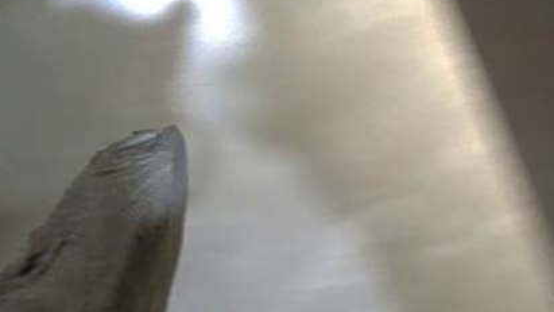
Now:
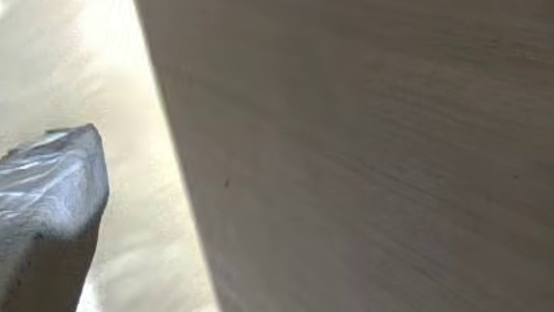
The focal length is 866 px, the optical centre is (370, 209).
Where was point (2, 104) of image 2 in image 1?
[259, 106]
